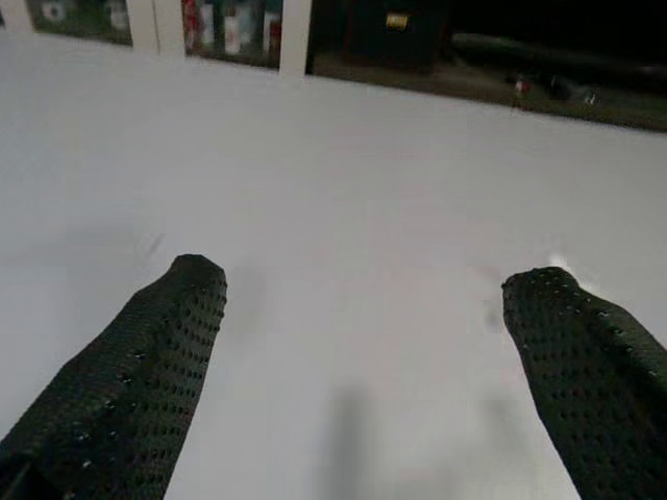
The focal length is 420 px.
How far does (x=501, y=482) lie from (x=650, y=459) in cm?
14.0

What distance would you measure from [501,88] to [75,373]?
1.128 m

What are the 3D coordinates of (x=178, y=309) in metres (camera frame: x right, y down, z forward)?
(-0.028, 0.012, 0.074)

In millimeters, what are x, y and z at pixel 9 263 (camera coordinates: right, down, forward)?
(-197, 13, 251)

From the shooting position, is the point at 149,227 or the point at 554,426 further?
the point at 149,227

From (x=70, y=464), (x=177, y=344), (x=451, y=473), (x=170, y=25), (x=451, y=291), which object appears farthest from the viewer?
(x=170, y=25)

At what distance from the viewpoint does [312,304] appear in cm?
25.2

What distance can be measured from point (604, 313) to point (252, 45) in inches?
43.61

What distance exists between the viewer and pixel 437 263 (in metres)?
0.299

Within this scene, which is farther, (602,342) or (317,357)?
(317,357)

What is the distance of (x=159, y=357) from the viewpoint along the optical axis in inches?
2.64

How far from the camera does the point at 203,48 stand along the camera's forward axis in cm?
102.8

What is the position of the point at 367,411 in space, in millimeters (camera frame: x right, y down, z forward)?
(14, 81, 201)

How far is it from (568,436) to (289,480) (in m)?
0.129

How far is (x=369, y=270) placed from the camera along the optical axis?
28.4cm

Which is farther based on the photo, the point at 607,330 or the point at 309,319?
the point at 309,319

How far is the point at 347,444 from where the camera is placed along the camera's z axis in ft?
0.614

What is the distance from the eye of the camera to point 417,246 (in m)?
0.312

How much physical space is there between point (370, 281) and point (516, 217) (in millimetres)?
168

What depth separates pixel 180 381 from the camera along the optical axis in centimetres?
7.4

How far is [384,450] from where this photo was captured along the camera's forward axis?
18.7cm

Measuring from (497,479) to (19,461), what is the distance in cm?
18.3

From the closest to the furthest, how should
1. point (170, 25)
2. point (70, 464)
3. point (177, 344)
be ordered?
1. point (70, 464)
2. point (177, 344)
3. point (170, 25)
